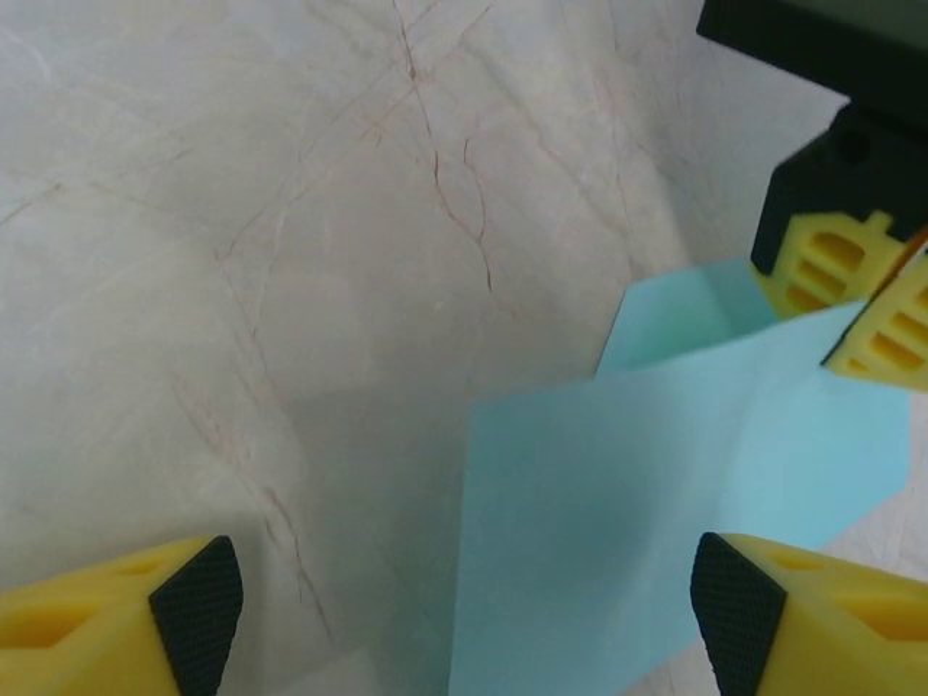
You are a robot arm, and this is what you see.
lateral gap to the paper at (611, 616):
3.5 cm right
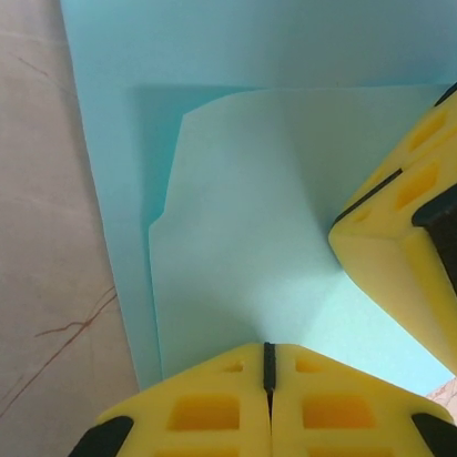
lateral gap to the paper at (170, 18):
1.8 cm left
